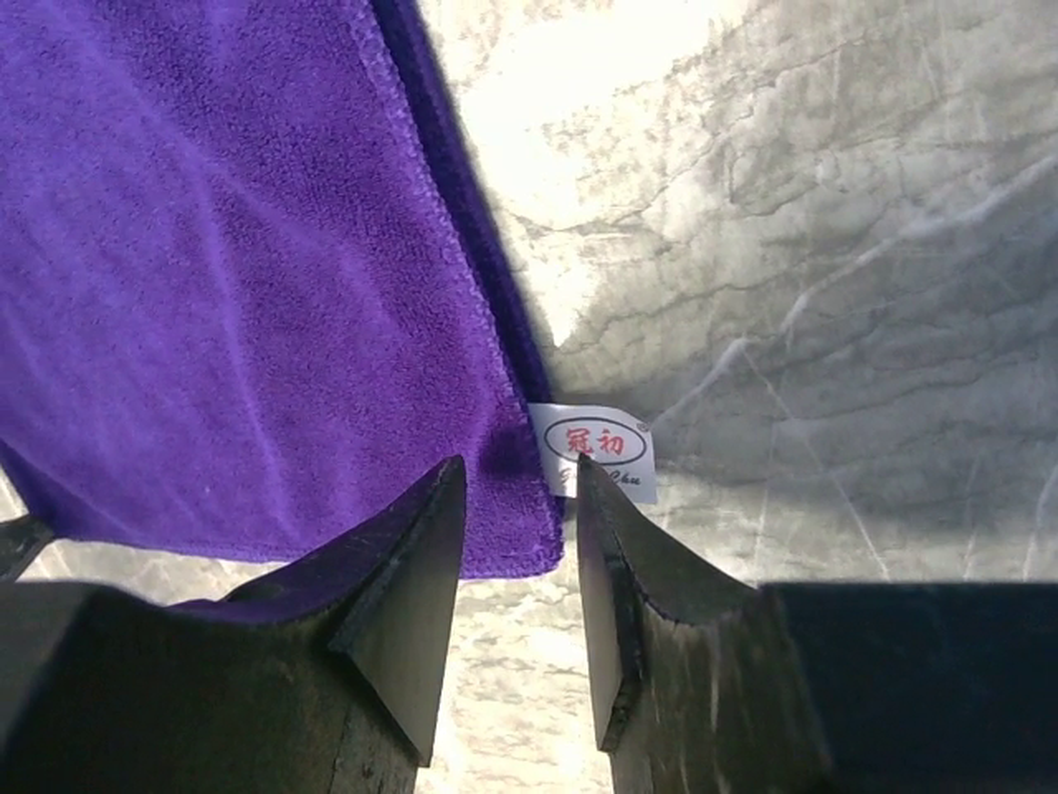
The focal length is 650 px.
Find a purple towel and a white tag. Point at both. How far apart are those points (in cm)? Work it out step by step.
Purple towel: pixel (262, 318), depth ~ 17.6 cm
White tag: pixel (612, 437), depth ~ 15.4 cm
Difference across the image ~ 9.8 cm
Depth difference = 17.6 - 15.4 = 2.2 cm
Straight-line distance = sqrt(difference across the image**2 + depth difference**2) = sqrt(9.8**2 + 2.2**2) = 10.0 cm
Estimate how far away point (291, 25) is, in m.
0.132
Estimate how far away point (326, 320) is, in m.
0.167
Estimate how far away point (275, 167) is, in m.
0.149
